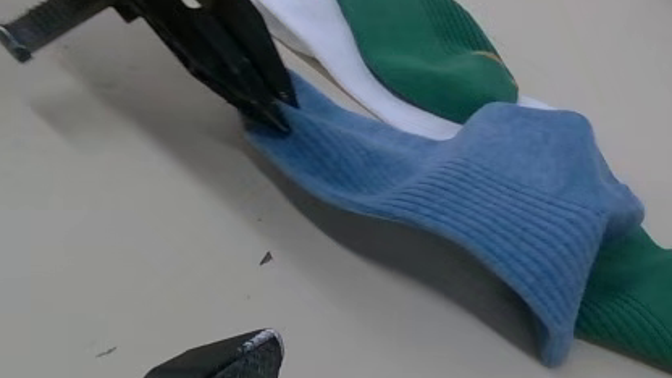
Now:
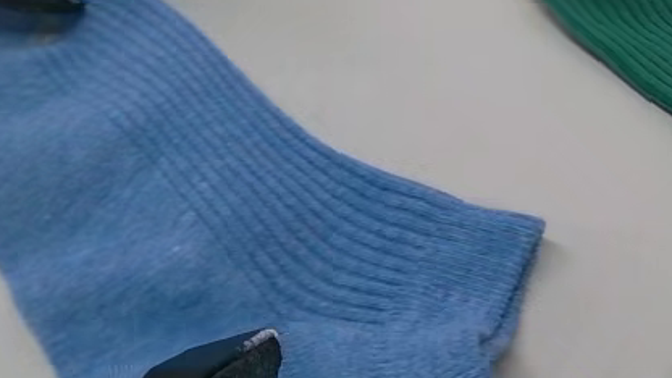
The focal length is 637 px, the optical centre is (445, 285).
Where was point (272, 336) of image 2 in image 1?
on the gripper
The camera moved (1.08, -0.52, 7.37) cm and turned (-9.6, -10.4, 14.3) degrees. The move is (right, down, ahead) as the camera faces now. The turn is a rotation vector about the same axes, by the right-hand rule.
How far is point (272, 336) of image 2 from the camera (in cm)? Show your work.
Same point in image 1: it moves with the camera, so can't triangulate
Depth by eye ≈ 9.7 cm
